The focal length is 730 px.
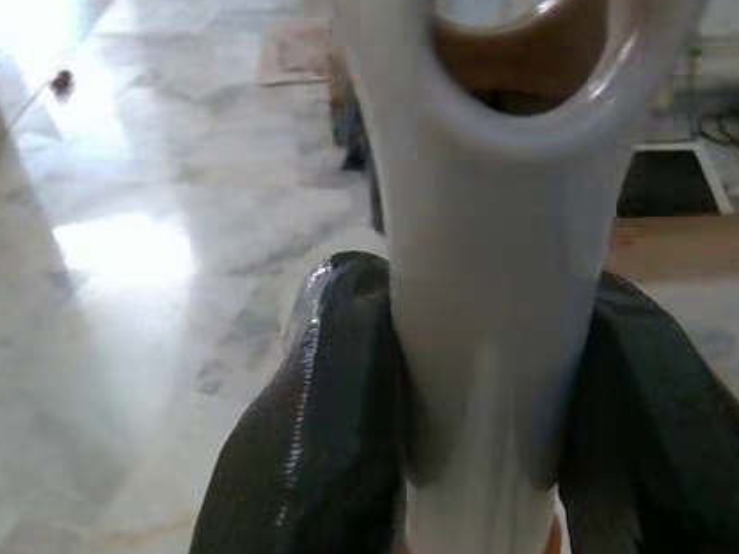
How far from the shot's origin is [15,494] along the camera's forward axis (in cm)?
91.8

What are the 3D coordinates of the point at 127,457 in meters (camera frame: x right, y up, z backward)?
(-0.303, -0.226, -0.945)

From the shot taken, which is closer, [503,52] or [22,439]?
[503,52]

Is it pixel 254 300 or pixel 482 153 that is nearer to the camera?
pixel 482 153

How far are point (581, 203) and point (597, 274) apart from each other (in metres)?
0.012

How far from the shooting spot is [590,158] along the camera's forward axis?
60 millimetres

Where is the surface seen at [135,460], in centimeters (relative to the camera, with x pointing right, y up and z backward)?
(-29.1, -23.0, -94.2)

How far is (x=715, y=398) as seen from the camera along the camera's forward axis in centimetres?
5.9

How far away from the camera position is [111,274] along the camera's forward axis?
1257mm

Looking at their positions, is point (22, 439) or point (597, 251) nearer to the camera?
point (597, 251)

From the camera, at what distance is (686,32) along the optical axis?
61 mm

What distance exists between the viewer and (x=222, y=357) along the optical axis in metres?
1.078

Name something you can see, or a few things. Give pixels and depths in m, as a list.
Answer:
- white broom handle (517, 173): 0.059 m

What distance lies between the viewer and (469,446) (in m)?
0.081

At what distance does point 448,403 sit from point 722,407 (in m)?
0.028

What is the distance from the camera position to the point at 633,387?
0.207 feet

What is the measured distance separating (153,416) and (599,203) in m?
0.999

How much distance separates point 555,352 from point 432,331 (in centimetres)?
1.3
